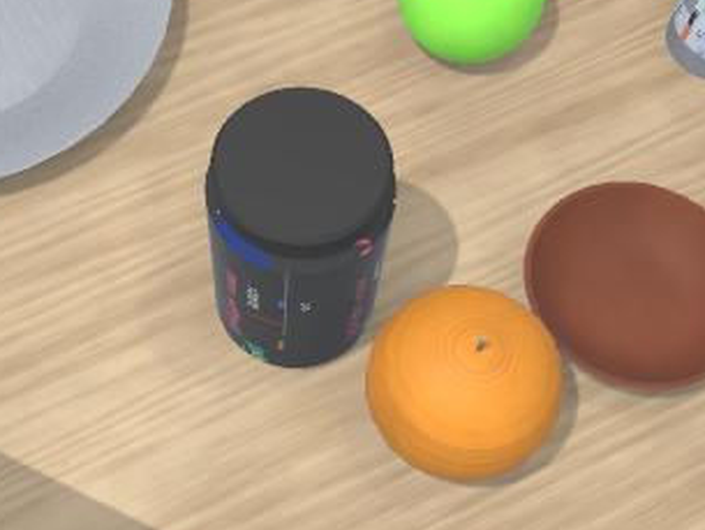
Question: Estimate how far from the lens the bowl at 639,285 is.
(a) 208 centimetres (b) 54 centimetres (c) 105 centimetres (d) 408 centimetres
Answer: b

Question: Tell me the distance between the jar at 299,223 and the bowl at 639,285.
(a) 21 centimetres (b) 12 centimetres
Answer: a

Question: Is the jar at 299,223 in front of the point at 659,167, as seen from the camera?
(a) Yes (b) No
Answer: a

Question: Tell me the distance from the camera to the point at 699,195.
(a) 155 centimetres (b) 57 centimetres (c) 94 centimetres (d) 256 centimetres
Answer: b

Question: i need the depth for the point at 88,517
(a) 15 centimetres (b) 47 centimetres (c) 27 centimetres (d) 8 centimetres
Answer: b

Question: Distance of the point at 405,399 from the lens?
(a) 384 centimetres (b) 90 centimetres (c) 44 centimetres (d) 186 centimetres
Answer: c

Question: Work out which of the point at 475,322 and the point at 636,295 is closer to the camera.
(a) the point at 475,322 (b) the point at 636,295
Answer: a

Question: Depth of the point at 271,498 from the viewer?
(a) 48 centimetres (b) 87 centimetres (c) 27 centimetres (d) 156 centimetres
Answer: a

